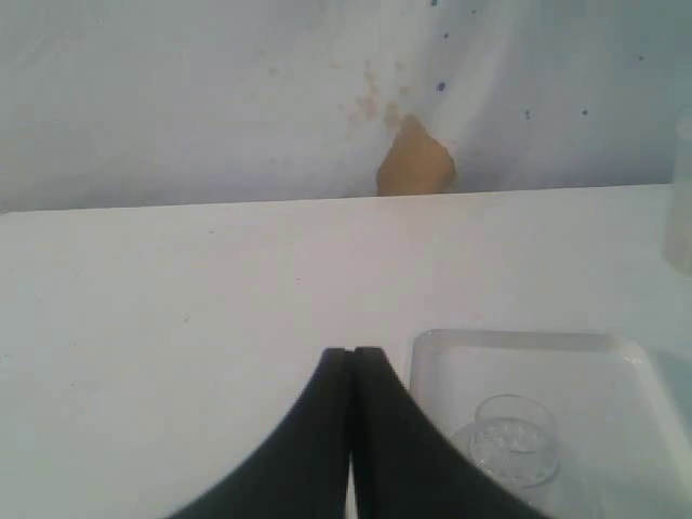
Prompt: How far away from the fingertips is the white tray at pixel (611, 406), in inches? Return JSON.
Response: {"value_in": 12.2}

